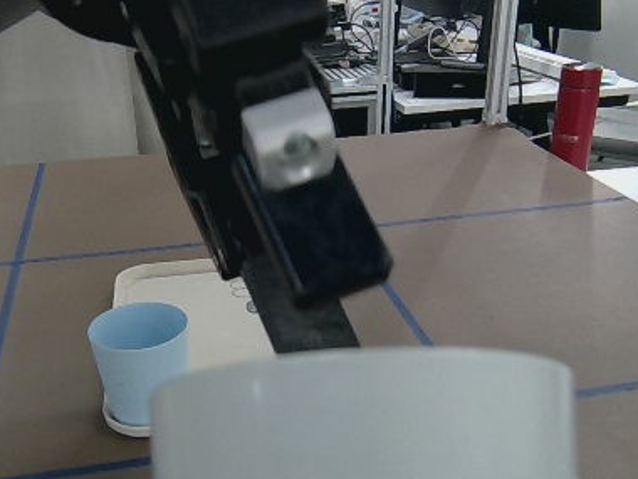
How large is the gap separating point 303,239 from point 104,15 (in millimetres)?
114

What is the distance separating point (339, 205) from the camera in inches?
7.51

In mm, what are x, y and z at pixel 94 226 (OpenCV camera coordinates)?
(-293, -17, 1010)

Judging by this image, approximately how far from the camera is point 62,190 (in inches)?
44.75

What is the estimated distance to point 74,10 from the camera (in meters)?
0.25

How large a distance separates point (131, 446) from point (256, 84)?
0.47 metres

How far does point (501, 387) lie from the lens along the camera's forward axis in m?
0.14

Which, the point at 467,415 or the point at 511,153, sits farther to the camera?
the point at 511,153

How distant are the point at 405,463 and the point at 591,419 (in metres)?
0.54

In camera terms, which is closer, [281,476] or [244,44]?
[281,476]

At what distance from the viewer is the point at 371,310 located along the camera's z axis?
0.79 metres

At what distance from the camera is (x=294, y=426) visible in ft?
0.44

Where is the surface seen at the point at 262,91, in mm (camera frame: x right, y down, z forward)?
(-14, -36, 190)

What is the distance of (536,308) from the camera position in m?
0.79

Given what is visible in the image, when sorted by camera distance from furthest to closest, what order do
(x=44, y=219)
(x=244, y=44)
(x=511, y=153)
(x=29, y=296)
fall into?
(x=511, y=153)
(x=44, y=219)
(x=29, y=296)
(x=244, y=44)

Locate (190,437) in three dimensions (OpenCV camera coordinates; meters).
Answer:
(-0.024, 0.037, 0.143)

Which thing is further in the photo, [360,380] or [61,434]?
[61,434]

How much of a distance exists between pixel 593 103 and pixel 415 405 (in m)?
1.26

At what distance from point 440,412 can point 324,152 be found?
0.08 meters

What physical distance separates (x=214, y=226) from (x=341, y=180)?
0.08m

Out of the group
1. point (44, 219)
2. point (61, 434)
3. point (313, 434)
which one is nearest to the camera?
point (313, 434)

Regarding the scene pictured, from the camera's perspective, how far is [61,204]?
1.08 metres

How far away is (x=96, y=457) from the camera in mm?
577
